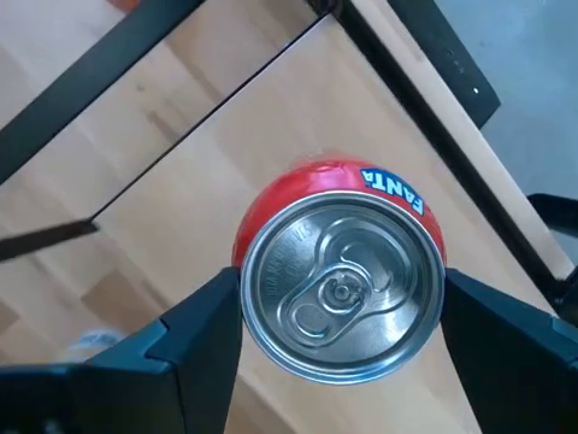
(1) For alignment with the red cola can @ 338,246, how much vertical motion in the tool frame does the gripper need?
Solution: up 1.5 centimeters
(2) What's the distance from my viewpoint to the red cola can @ 338,246?
A: 2.2 centimeters
B: 20.5 centimeters
C: 4.6 centimeters
D: 9.7 centimeters
Solution: D: 9.7 centimeters
(3) How far to the left or right of where the gripper is pointing is the red cola can @ 338,246?
Solution: left 0.4 centimeters
